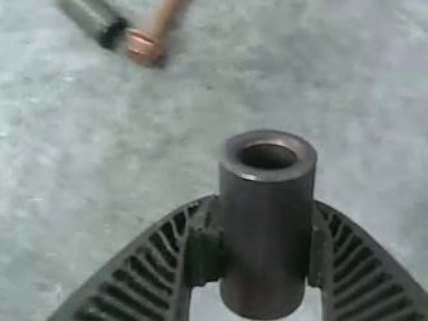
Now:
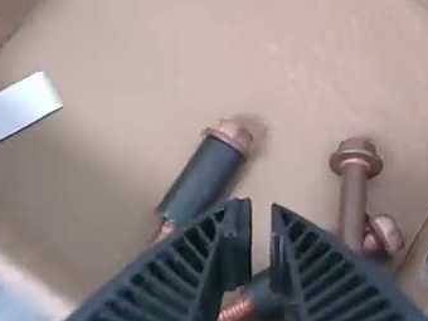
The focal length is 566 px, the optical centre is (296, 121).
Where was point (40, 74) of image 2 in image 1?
out of view
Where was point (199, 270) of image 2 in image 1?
on the gripper
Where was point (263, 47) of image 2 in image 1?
out of view
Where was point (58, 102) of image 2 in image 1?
out of view
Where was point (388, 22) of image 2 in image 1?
out of view
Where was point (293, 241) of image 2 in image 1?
on the gripper
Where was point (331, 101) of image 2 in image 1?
out of view
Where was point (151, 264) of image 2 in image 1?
on the gripper
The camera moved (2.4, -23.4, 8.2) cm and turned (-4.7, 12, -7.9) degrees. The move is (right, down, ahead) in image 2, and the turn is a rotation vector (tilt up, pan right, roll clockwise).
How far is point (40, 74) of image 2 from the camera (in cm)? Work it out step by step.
Match in image 1: out of view, so can't triangulate
Depth by eye ≈ 22.8 cm
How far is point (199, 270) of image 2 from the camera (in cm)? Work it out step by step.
Match in image 1: it moves with the camera, so can't triangulate
Depth by eye ≈ 11.0 cm
